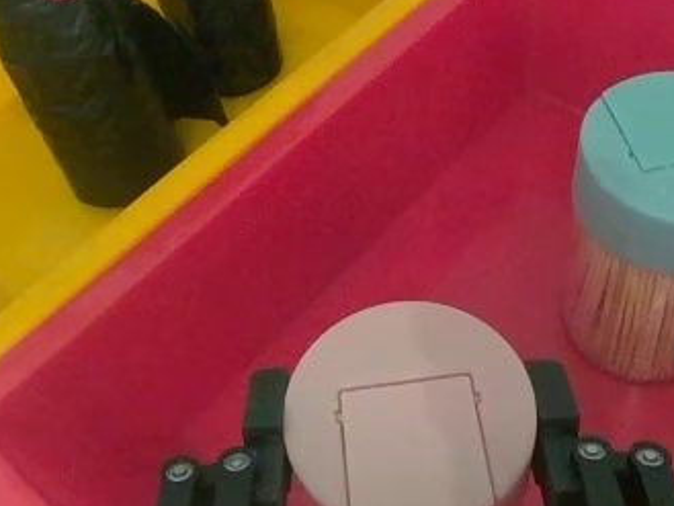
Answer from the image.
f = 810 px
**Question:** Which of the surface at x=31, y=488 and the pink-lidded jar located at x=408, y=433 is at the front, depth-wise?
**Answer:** pink-lidded jar located at x=408, y=433

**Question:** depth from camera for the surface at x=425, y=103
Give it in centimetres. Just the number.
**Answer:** 25.8

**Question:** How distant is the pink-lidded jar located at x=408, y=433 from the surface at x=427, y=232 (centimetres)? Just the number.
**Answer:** 13.3

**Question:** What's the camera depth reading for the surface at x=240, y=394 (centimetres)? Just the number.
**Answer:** 25.0

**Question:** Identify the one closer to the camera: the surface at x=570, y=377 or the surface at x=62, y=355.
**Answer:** surface at x=62, y=355

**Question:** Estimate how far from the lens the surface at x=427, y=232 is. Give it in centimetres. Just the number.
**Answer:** 27.5

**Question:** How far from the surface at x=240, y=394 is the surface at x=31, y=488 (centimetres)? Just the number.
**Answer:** 8.4

